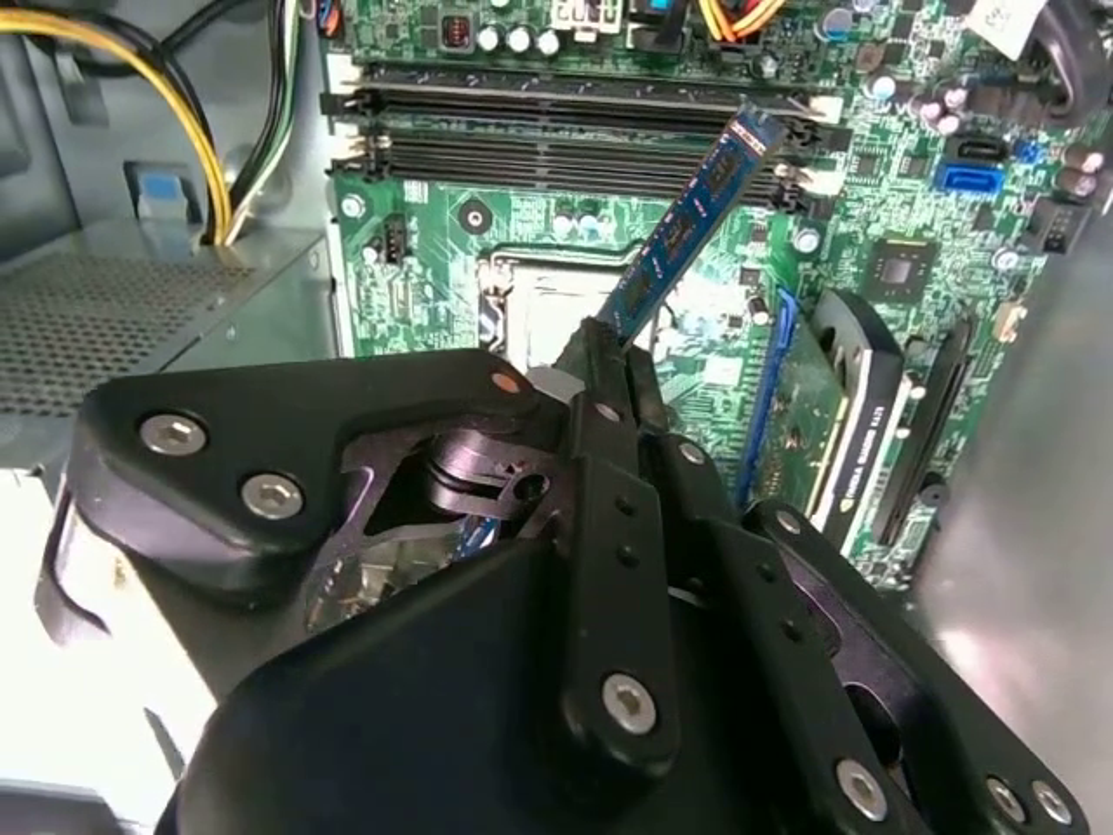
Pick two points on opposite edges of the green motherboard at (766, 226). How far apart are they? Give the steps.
Physical size ≈ 24.7 cm
Opposite edges: (339, 38), (1014, 336)
Size in the image = √((1014 − 339)² + (336 − 38)²) = 738 px
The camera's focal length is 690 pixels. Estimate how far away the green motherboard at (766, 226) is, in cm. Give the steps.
Depth = focal length × physical size ÷ size in the image = 690 × 24.7 ÷ 738 = 23.1 cm
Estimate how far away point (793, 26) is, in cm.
20.1
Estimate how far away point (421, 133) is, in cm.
22.3
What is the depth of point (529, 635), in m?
0.077
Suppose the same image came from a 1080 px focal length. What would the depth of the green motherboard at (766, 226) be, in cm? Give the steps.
Depth = focal length × physical size ÷ size in the image = 1080 × 24.7 ÷ 738 = 36.1 cm
